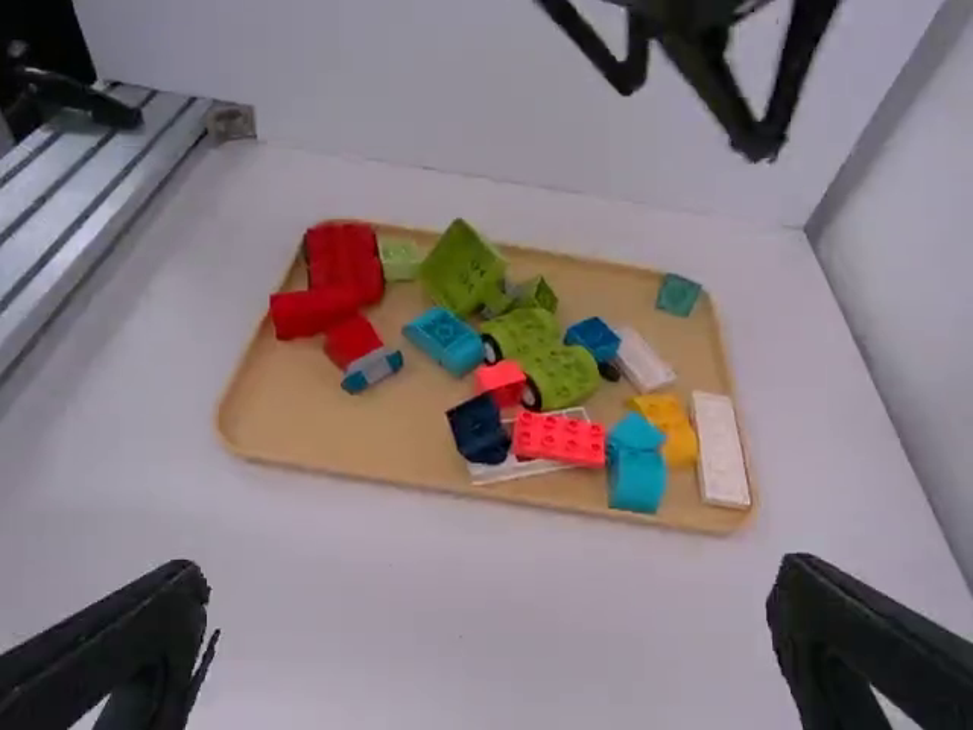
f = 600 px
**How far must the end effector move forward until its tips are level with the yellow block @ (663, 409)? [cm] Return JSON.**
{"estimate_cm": 32.0}

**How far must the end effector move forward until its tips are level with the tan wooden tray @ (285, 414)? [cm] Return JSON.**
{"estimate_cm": 29.4}

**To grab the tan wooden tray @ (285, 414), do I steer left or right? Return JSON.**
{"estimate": "left"}

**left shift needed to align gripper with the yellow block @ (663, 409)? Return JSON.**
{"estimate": false}

